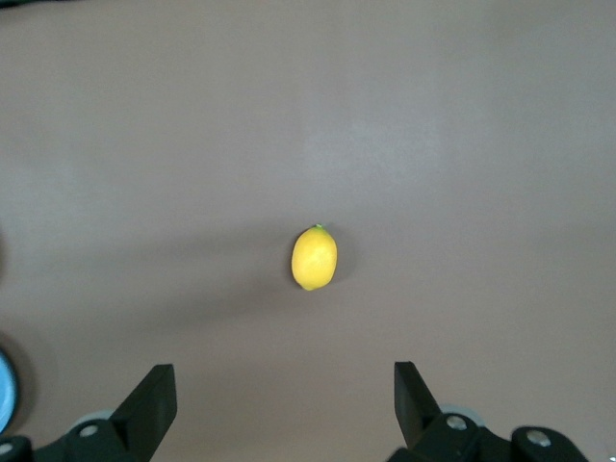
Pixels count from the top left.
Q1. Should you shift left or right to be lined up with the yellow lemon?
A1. Right, as far as I can tell.

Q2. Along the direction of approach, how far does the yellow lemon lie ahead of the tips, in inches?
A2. 13.3 inches from the fingertips.

